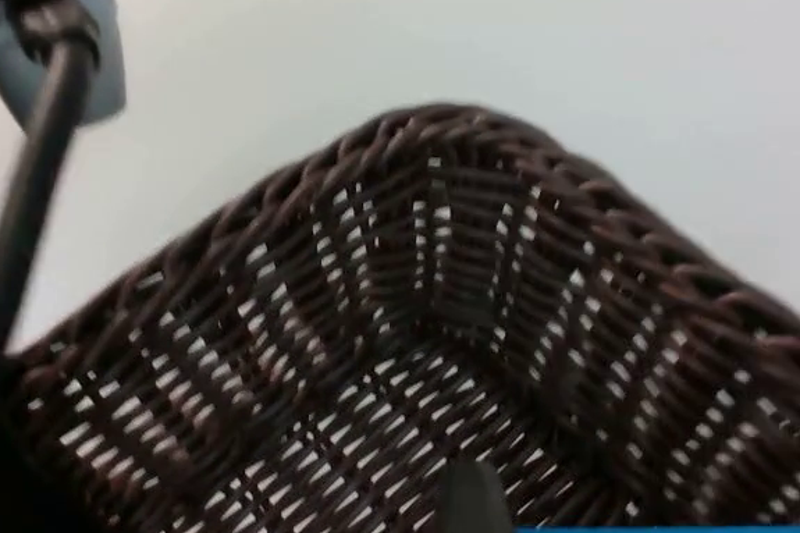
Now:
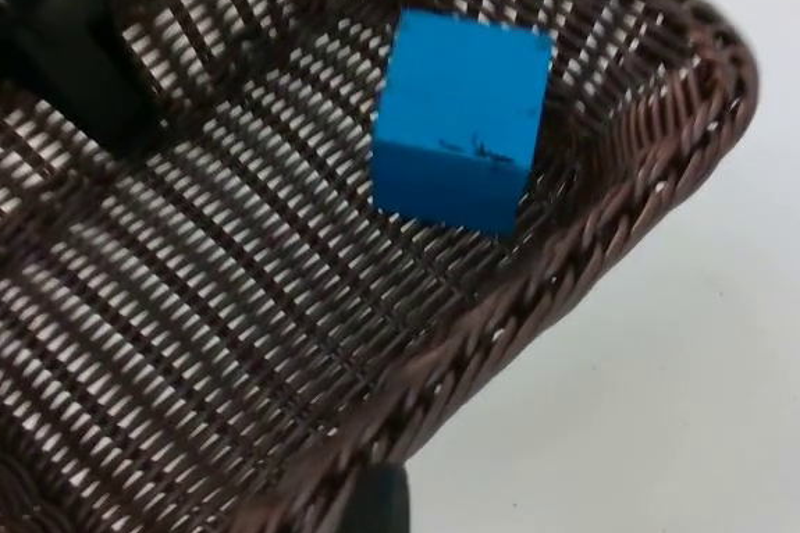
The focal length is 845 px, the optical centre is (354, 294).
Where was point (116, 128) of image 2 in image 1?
moved
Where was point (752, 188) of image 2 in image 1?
out of view
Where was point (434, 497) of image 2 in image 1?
out of view
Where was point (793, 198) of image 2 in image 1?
out of view
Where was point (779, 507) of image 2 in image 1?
out of view
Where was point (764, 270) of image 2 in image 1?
out of view
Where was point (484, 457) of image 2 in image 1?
out of view
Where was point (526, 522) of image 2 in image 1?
out of view
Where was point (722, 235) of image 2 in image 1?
out of view
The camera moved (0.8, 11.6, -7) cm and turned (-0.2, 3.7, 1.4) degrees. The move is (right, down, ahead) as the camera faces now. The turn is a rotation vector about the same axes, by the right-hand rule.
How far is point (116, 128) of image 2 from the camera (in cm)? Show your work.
In image 1: it moved, so can't triangulate
Depth ≈ 31.0 cm
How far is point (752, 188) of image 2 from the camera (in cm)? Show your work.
In image 1: out of view, so can't triangulate
Depth ≈ 47.1 cm
